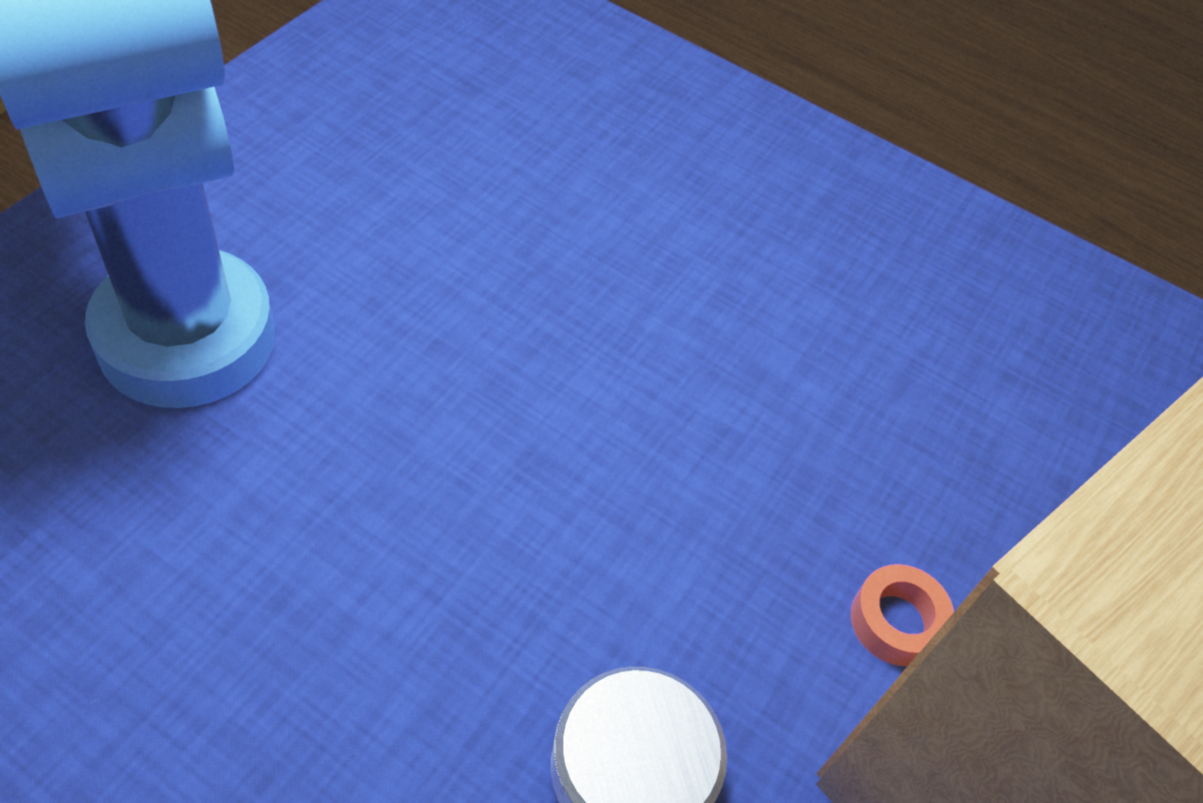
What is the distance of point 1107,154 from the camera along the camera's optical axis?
2.163 m

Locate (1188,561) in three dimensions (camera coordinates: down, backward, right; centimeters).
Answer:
(5.8, -40.3, 21.1)

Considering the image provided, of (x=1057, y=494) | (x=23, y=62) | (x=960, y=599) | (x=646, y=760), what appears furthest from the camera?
(x=1057, y=494)

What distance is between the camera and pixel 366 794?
551 millimetres

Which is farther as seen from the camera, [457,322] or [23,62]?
[457,322]

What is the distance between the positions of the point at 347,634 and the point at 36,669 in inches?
6.09

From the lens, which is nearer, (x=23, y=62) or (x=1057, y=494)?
(x=23, y=62)

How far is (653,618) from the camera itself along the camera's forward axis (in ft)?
2.044

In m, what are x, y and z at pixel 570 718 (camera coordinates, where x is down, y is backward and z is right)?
(0.155, -0.549, -0.015)

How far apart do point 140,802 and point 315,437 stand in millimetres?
220

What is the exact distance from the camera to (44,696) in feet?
1.844

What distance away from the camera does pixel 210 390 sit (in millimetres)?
660

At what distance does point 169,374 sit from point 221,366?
28 mm

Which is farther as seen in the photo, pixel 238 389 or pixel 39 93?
pixel 238 389

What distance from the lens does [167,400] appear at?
65.7 centimetres

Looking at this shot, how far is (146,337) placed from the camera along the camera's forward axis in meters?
0.647

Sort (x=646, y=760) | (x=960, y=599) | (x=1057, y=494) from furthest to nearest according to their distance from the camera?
(x=1057, y=494) > (x=960, y=599) > (x=646, y=760)

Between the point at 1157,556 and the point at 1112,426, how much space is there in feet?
1.197

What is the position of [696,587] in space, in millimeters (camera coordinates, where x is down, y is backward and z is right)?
(105, -637, 54)

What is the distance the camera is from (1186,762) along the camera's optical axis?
1.178ft

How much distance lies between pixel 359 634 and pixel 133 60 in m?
0.305

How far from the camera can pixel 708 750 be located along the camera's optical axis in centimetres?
54.7

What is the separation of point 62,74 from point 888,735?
1.453ft
